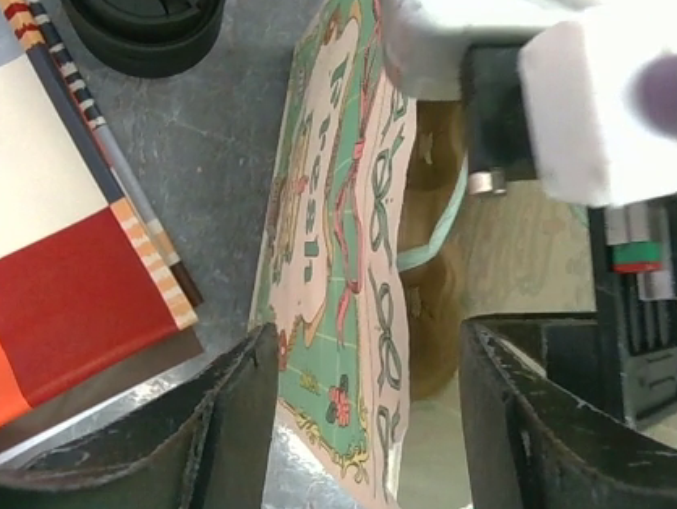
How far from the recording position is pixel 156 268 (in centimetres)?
38.4

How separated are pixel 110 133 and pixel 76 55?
0.050 metres

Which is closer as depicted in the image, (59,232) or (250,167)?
(59,232)

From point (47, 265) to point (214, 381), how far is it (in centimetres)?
30.9

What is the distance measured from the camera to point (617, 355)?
4.69 inches

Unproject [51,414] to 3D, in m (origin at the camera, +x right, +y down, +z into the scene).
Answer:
(-0.168, 0.094, 0.380)

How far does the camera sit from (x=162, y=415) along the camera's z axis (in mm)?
93

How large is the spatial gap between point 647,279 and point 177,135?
328 mm

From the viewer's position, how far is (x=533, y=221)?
1.031ft

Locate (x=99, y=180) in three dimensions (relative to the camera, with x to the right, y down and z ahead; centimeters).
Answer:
(-13.9, -4.3, 37.7)

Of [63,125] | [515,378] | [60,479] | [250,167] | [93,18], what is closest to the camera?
[60,479]

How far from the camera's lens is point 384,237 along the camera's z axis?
15.3cm

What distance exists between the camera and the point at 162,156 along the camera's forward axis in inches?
15.60

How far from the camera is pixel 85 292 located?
380mm

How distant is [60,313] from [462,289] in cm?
23.7

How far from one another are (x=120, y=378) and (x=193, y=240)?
0.093m

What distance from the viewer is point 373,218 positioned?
0.530ft

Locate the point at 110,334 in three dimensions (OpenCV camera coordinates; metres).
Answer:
(-0.134, 0.047, 0.382)

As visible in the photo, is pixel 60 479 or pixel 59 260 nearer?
pixel 60 479

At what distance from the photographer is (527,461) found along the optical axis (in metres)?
0.078

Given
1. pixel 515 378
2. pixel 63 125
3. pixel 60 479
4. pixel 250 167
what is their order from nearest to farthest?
pixel 60 479
pixel 515 378
pixel 63 125
pixel 250 167

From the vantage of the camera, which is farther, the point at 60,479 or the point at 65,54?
the point at 65,54
